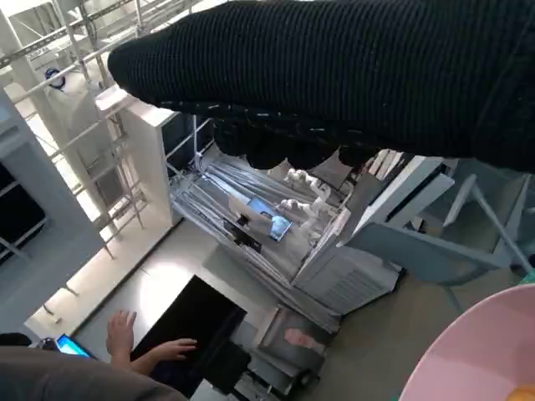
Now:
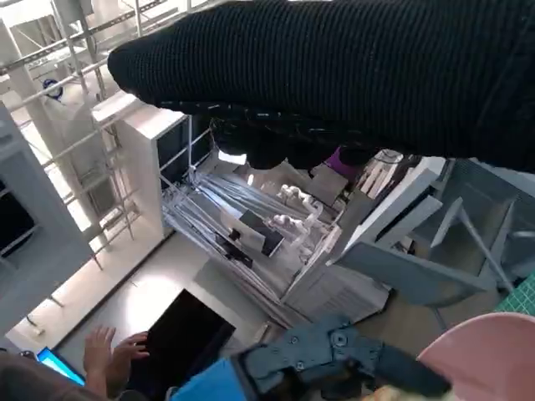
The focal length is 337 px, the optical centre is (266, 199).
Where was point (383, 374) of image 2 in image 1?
moved
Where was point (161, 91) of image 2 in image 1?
on the gripper
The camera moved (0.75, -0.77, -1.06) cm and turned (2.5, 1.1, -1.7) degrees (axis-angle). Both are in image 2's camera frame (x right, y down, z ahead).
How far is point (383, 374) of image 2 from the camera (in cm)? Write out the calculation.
Same point in image 1: it moved, so can't triangulate
Depth by eye ≈ 17.6 cm
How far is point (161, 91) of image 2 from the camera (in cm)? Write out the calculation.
Same point in image 1: it moves with the camera, so can't triangulate
Depth by eye ≈ 8.3 cm
